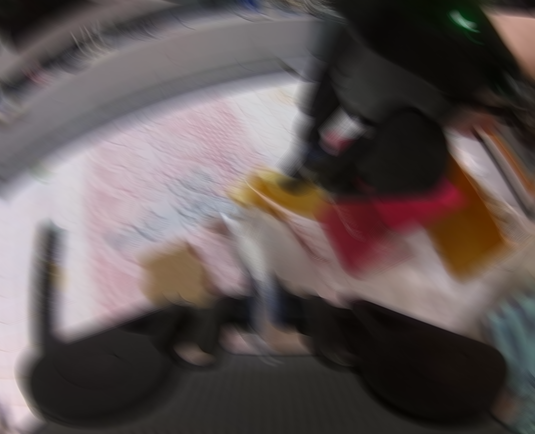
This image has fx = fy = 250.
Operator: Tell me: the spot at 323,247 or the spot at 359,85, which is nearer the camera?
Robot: The spot at 359,85
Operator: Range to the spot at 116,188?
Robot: 12.5 inches
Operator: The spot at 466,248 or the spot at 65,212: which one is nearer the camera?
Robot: The spot at 466,248
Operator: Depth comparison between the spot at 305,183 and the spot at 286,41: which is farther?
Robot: The spot at 286,41
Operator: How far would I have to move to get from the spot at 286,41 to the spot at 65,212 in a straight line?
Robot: 65.6 inches
